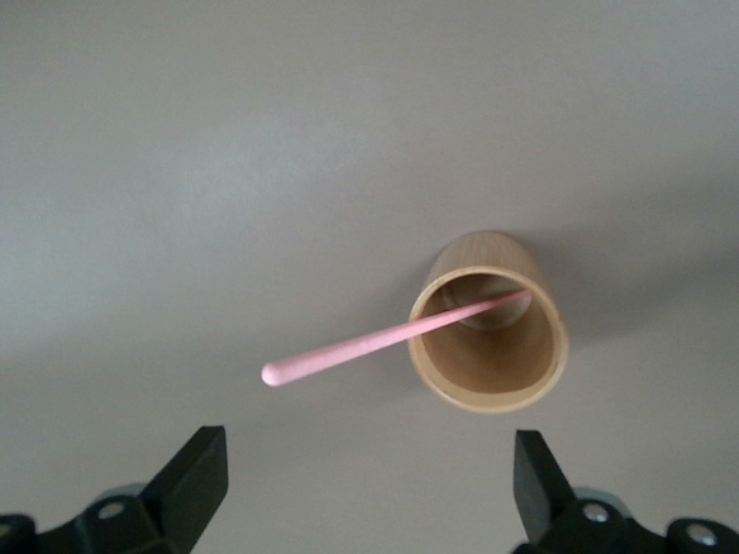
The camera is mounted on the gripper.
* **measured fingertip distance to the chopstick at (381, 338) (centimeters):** 6.9
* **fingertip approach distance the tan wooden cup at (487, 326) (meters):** 0.197
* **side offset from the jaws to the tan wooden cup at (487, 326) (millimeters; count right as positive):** 71
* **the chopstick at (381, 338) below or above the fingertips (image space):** above
